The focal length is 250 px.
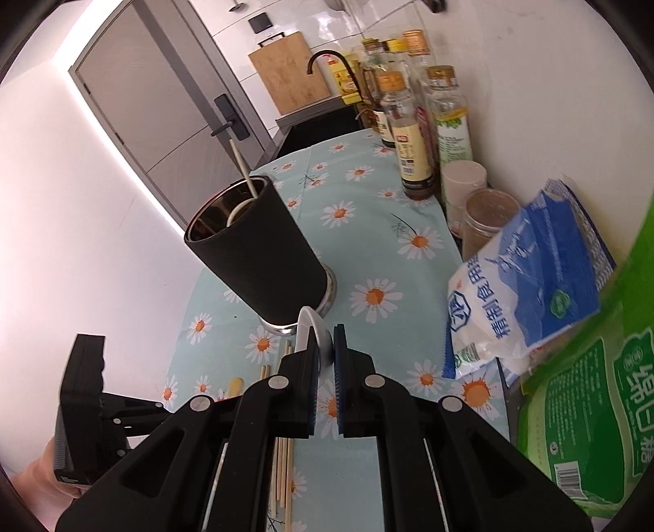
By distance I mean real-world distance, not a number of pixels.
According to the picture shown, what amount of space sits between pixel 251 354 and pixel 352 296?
0.152 meters

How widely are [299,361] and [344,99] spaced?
114.2cm

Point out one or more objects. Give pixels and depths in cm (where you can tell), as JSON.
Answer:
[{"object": "salt bag", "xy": [523, 282], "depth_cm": 14.2}, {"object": "green packet", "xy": [593, 409]}]

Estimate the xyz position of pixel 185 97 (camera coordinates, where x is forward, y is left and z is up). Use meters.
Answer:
(0.915, 0.720, 0.903)

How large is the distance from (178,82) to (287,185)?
103.3cm

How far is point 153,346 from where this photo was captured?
4.142 feet

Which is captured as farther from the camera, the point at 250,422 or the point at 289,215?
the point at 289,215

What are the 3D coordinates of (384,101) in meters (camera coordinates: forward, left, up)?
(0.272, -0.080, 0.227)

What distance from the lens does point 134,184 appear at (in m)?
1.249

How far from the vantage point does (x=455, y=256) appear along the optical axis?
0.276 meters

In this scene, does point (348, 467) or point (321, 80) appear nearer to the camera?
point (348, 467)

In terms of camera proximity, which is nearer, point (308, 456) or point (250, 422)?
point (250, 422)

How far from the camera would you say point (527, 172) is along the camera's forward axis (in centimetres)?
16.9

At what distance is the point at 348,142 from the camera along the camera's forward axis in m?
0.620

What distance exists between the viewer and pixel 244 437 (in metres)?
0.053

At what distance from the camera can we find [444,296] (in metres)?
0.256

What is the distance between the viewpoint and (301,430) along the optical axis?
65mm

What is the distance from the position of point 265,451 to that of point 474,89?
13.89 inches
